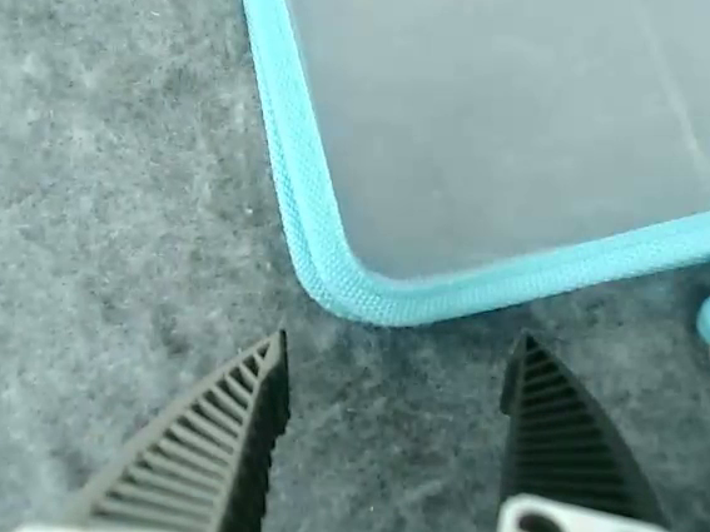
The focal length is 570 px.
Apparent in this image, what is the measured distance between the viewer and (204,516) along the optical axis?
82 mm

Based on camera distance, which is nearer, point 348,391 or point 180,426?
point 180,426

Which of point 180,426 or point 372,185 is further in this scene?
point 372,185

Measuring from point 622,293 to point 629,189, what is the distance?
3.1cm

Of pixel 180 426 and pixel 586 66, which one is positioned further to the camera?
pixel 586 66

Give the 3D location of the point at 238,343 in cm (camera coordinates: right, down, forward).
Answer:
(-3.1, 2.1, 15.2)

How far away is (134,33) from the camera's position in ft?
0.546

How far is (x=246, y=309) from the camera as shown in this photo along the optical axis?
6.06 inches

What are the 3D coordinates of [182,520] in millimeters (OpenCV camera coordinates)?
(-25, 36, 81)

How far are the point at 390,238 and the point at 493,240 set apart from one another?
1.17 inches

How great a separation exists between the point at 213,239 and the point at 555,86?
111mm

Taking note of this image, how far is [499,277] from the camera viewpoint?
0.144 metres

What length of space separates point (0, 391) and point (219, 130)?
91 millimetres

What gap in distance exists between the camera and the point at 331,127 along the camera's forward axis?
0.546 feet

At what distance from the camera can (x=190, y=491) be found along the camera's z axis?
0.280 feet

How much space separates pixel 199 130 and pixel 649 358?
0.141m

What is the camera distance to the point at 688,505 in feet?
0.500

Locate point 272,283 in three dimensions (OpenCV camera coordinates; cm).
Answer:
(-2.3, 0.5, 15.6)

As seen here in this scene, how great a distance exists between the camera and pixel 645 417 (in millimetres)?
156

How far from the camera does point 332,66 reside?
17.0 cm

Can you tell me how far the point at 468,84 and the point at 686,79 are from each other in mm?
67
